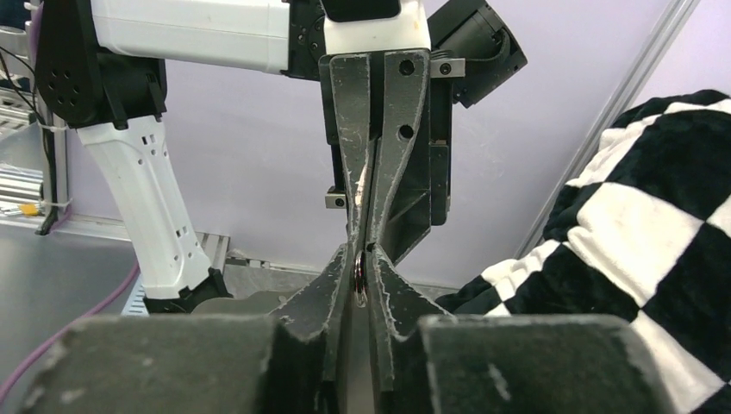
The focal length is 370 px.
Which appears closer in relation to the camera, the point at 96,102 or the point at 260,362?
the point at 260,362

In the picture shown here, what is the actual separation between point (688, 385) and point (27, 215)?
1.04m

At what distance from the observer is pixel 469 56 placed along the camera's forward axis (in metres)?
0.25

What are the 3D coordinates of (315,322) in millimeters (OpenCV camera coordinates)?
(-9, 22, 73)

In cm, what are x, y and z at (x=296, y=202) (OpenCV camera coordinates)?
(-13.8, -1.3, 77.1)

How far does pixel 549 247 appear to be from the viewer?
630mm

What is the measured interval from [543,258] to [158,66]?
611mm

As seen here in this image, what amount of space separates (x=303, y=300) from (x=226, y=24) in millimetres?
271

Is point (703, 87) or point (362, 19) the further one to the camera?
point (703, 87)

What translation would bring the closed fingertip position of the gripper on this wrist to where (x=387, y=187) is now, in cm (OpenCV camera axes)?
(1.3, -2.6, 2.5)

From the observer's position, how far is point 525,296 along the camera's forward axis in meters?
0.59

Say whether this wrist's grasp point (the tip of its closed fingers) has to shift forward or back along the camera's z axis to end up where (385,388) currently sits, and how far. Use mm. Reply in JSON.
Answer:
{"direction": "back", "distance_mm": 95}

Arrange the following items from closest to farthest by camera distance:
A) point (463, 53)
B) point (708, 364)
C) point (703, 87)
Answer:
1. point (463, 53)
2. point (708, 364)
3. point (703, 87)

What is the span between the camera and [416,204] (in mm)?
214

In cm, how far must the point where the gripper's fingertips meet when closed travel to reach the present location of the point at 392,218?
4.1

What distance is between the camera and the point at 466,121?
755mm

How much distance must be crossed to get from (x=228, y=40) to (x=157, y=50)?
0.07m

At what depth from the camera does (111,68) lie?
12.93 inches

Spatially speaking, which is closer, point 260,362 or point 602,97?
point 260,362

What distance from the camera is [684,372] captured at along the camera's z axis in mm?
468

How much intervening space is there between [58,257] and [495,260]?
2.990 ft

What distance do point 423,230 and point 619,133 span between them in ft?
2.11

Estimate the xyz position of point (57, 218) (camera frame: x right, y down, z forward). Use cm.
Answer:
(-53.8, 1.8, 64.8)

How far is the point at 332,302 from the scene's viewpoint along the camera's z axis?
0.280ft

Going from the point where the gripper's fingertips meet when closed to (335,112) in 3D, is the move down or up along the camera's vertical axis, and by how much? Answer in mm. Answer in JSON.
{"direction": "up", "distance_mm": 66}

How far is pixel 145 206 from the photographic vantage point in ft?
1.25

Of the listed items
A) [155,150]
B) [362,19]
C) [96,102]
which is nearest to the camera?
[362,19]
